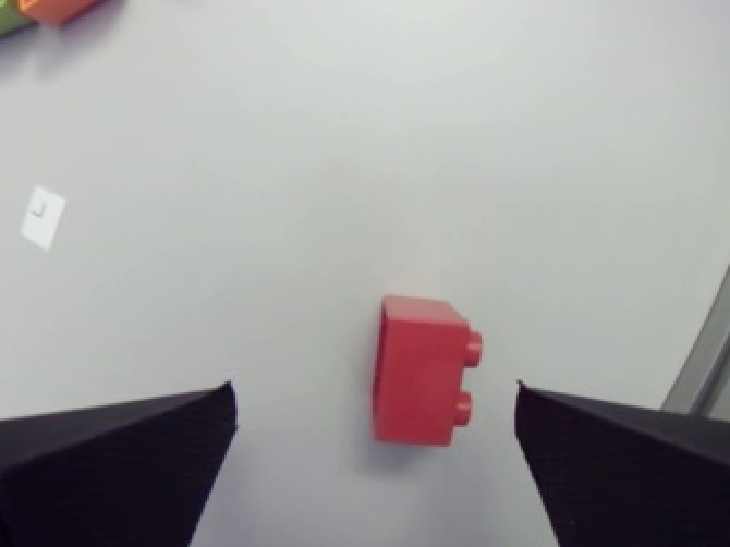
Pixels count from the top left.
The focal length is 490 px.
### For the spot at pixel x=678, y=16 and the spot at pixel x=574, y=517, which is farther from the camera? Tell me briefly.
Looks like the spot at pixel x=678, y=16.

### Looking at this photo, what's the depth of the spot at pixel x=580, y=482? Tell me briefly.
Estimated at 78 millimeters.

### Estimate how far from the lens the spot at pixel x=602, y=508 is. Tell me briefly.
Looks like 69 millimeters.

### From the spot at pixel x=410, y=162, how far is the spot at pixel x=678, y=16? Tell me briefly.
I get 113 millimeters.

